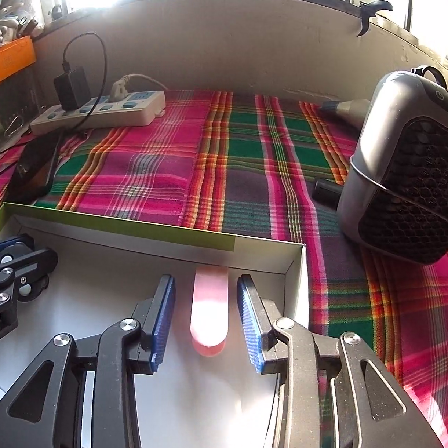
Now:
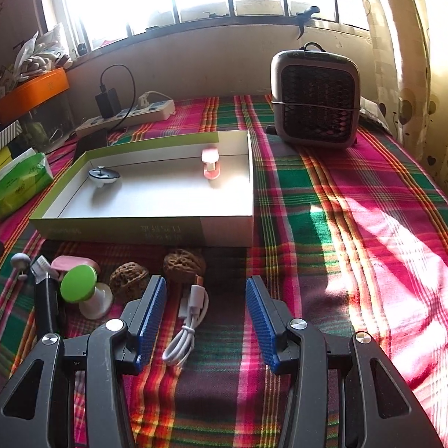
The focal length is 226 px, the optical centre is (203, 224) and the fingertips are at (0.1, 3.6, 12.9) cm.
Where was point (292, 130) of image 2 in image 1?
[371, 230]
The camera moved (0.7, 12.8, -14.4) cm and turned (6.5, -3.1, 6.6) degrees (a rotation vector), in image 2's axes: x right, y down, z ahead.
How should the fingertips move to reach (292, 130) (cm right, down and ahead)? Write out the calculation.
In image 1: (371, 230)
Lens distortion: too large to triangulate
Depth ≈ 26.2 cm
Right of the camera ≈ 11.6 cm
Down from the camera ≈ -12.4 cm
Offset = (right, down, depth) - fingertips = (11.6, -12.4, 26.2) - (0.1, 3.6, 12.9) = (11.5, -16.0, 13.3) cm
Between the fingers? no
